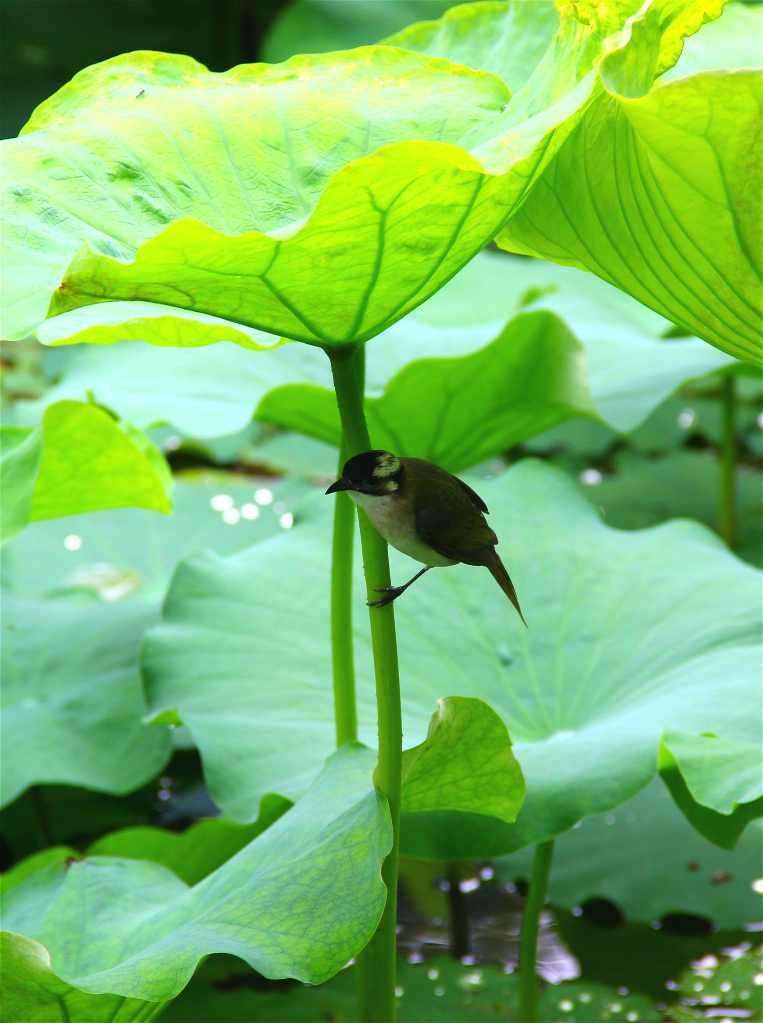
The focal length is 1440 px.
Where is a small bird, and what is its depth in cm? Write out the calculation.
Position in the image: (423, 517)
Opposite edges: (347, 461), (525, 623)
Apparent size = √((525 - 347)² + (623 - 461)²) = 241 px
Physical size ≈ 16.0 cm
Distance = focal length × physical size / apparent size = 1440 × 16.0 / 241 = 95.6 cm
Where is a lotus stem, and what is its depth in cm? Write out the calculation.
Position in the image: (344, 614)
Opposite edges: (342, 446), (344, 743)
Apparent size = √((344 - 342)² + (743 - 446)²) = 297 px
Physical size ≈ 22.2 cm
Distance = focal length × physical size / apparent size = 1440 × 22.2 / 297 = 107.6 cm
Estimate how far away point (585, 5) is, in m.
0.902
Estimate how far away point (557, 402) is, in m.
1.437
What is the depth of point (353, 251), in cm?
85.8
